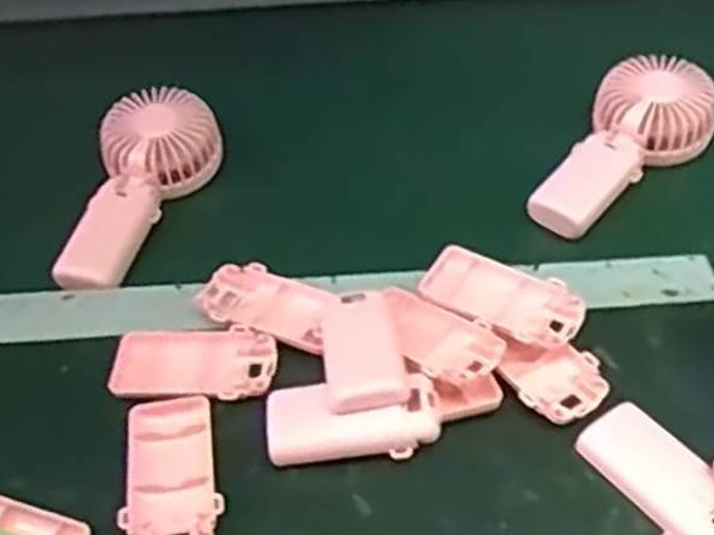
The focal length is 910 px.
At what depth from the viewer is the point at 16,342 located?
0.56 m

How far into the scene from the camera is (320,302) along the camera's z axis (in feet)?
1.86

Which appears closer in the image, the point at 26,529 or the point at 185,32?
the point at 26,529

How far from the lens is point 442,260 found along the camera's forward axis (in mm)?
569

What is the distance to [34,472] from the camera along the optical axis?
0.51 metres

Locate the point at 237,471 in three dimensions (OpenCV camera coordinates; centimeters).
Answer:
(-6.5, 11.2, 50.0)

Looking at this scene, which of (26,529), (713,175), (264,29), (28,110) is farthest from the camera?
(713,175)

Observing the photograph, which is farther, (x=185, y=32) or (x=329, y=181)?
(x=329, y=181)

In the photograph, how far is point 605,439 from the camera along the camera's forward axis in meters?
0.50

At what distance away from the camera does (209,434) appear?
0.51m

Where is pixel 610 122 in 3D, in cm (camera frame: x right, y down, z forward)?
(18.7, -10.8, 67.9)

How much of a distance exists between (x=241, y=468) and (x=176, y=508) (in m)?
0.04

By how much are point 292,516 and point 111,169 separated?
0.28 m

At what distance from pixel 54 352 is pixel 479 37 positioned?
0.48 metres

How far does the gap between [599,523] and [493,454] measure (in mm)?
65

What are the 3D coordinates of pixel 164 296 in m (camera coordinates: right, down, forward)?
(-0.123, 0.018, 0.582)

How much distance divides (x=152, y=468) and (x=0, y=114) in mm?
278

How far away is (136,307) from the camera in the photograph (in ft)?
1.89

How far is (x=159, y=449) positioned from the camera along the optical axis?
0.50 m

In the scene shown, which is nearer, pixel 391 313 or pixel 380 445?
pixel 380 445

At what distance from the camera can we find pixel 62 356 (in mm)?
561

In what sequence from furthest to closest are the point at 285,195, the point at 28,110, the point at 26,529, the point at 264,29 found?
the point at 285,195 > the point at 264,29 > the point at 28,110 > the point at 26,529

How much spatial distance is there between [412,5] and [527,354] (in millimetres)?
383
